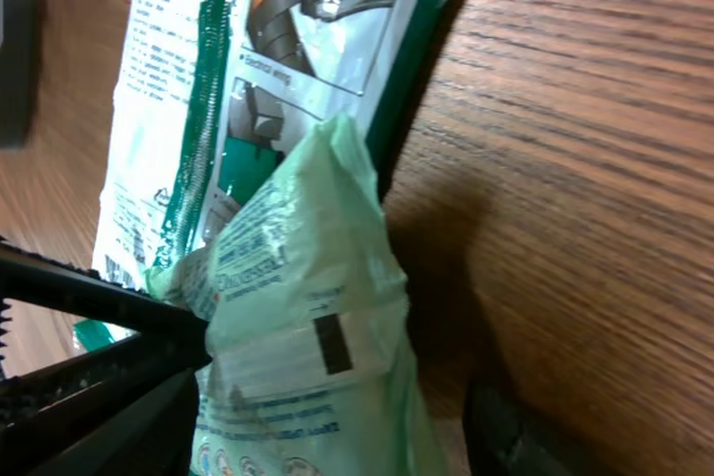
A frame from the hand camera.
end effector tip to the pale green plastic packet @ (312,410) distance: 0.006 metres
